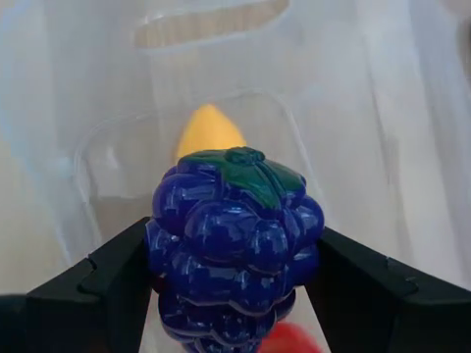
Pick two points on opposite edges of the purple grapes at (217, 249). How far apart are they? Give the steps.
Actual size ≈ 4.5 cm
Opposite edges: (147, 249), (317, 249)
Size in the image = 317 - 147 = 170 px
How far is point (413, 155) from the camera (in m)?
0.20
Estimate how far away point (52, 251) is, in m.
0.13
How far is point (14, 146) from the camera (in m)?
0.13
